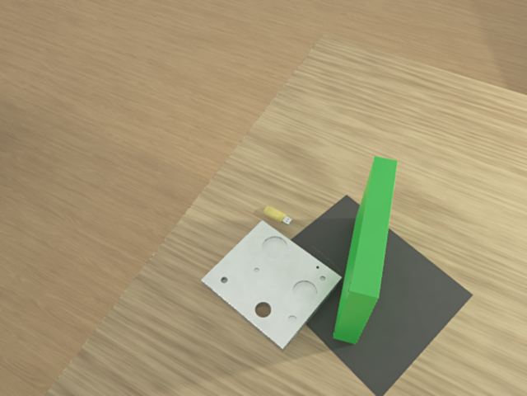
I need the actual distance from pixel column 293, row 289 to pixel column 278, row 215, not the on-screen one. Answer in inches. 5.3
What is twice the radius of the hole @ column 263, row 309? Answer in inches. 0.9
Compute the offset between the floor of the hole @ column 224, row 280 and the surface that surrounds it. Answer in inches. 0.4
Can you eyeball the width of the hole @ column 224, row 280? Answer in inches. 0.4
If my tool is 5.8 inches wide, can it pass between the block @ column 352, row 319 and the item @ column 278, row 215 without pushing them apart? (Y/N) N
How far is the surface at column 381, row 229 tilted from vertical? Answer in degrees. 90
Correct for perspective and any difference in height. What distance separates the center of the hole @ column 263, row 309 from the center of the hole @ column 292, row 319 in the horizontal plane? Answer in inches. 1.7
